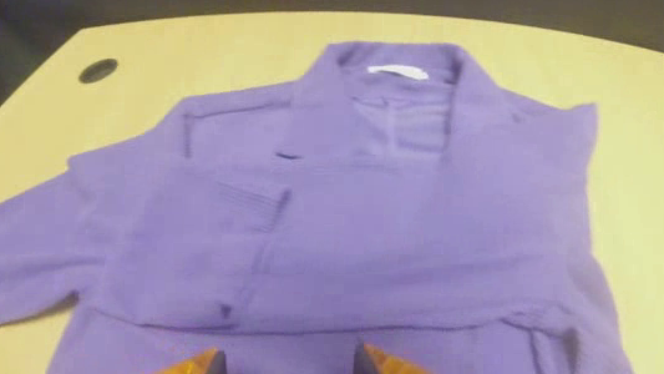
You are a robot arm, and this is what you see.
Q: Let me know the depth of point (421,135). [cm]
A: Close to 30.2 cm.
Q: What depth would a depth sensor at the camera report for point (283,132)? [cm]
A: Depth: 31.3 cm.
Q: What's the distance from my viewpoint to point (109,130)? [cm]
A: 34.4 cm.
Q: what is distance of point (16,140) to the camera
[cm]
A: 34.6 cm or so.
Q: Tell me if point (67,9) is nearer to the camera than 110 cm.
A: yes
Q: Along the viewing direction, how far away is point (239,230)? [cm]
A: Close to 25.1 cm.
Q: What's the camera depth reading for point (244,251)? [cm]
A: Maybe 23.9 cm.
